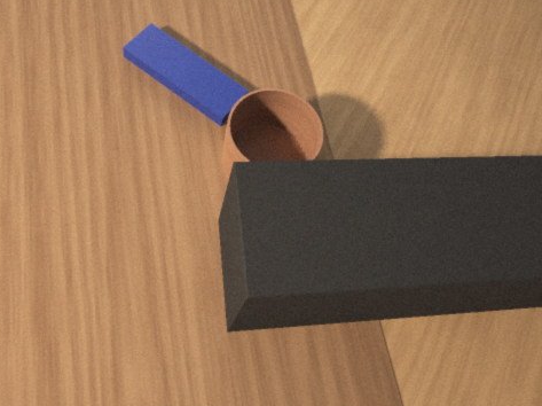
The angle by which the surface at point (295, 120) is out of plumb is 2 deg.
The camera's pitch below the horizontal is 64 deg.
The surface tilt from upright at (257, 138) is 90 deg.
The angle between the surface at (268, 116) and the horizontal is 88 deg.
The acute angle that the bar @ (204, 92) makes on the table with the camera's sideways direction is 35 deg.
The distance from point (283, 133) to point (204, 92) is 6.6 centimeters.
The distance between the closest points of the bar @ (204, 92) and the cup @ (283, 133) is 1.1 centimeters.
